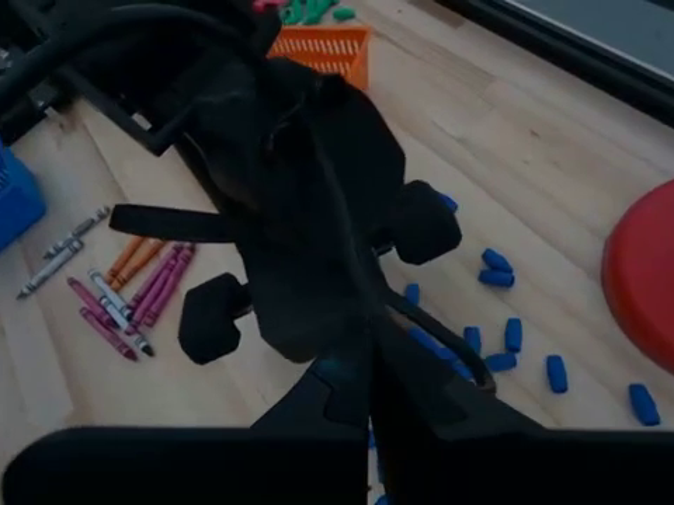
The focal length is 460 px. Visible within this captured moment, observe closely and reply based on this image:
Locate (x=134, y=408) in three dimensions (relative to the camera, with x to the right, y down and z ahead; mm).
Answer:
(-174, 134, 383)

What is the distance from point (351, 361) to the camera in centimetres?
7.9

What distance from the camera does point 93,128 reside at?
1.860 ft

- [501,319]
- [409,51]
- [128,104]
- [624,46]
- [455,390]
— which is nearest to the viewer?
[455,390]

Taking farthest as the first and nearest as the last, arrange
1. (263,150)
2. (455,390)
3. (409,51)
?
(409,51) > (263,150) > (455,390)

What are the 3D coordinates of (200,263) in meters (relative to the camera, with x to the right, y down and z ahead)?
(-0.130, 0.010, 0.428)

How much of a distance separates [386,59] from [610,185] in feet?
0.80

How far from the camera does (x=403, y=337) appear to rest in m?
0.09

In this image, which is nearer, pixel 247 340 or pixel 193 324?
pixel 193 324

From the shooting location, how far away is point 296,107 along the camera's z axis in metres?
0.17

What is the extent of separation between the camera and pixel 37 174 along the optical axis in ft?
1.84

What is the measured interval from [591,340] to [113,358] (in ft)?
1.28

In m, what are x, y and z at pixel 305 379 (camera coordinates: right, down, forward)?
(-0.005, 0.020, 0.072)

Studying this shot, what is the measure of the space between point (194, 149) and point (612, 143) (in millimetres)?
323

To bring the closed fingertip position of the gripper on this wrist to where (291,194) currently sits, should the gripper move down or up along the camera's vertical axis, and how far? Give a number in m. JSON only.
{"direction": "up", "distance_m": 0.042}

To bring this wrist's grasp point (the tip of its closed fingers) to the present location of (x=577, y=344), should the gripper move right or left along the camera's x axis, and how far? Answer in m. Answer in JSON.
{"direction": "right", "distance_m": 0.154}

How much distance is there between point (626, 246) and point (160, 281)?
0.38 meters

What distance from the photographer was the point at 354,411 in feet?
0.20

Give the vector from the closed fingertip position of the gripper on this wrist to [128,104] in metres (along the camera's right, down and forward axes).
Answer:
(-0.100, -0.085, 0.091)

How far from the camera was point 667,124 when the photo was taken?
354 millimetres

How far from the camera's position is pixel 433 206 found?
284 millimetres

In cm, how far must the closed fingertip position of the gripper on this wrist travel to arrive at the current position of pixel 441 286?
25.4

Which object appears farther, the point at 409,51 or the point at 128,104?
the point at 409,51

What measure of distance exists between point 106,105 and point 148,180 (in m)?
0.32

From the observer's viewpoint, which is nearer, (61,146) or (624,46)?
(624,46)

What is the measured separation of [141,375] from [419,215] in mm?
281

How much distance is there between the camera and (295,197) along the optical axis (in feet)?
0.59
